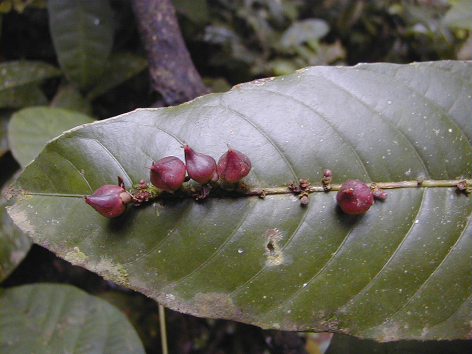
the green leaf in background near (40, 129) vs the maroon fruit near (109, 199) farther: green leaf in background
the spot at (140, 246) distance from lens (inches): 7
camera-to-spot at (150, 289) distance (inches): 7
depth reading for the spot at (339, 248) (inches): 7
